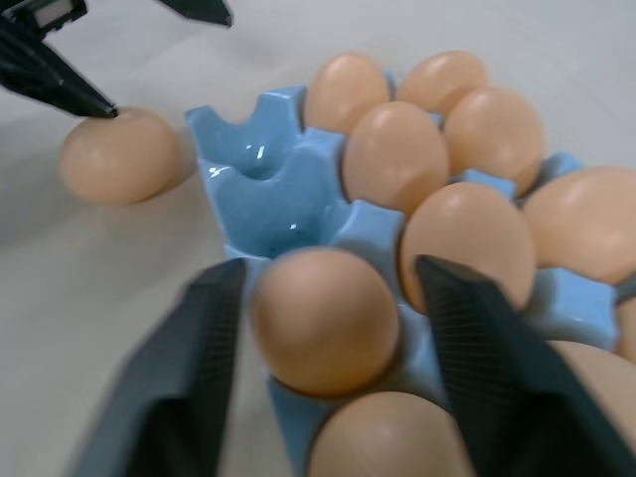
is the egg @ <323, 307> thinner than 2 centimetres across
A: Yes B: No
B

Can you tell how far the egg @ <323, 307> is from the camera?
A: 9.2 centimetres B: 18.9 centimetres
A

